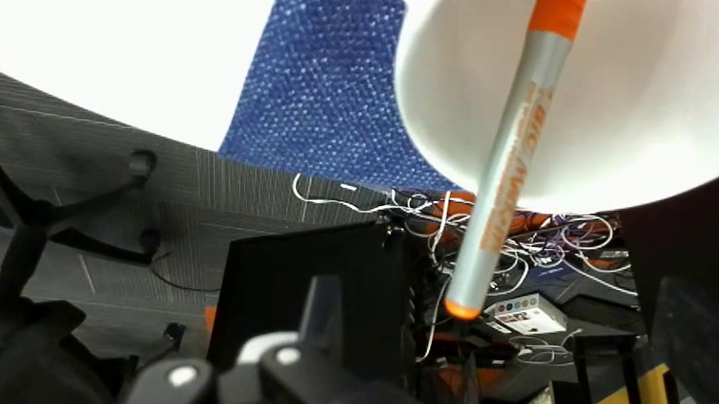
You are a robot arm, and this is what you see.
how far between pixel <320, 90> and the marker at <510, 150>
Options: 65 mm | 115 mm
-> 115 mm
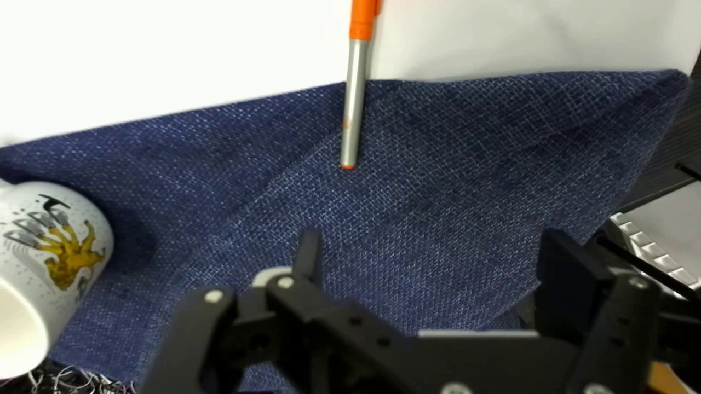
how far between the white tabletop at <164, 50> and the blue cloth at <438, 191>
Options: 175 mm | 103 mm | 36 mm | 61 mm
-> 175 mm
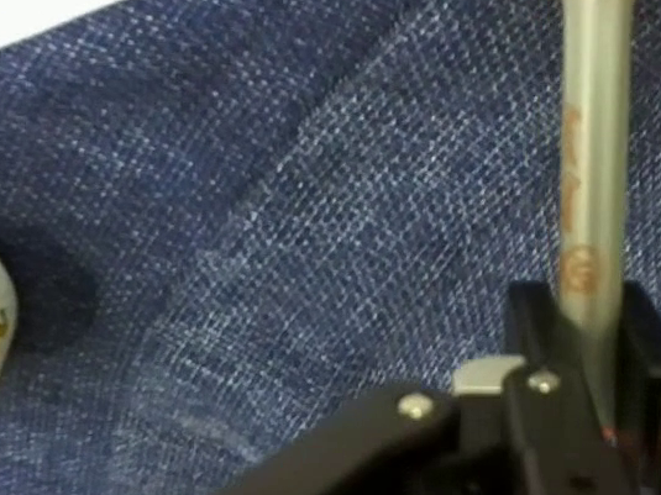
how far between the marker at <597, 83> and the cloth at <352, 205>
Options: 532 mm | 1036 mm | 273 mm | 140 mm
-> 140 mm
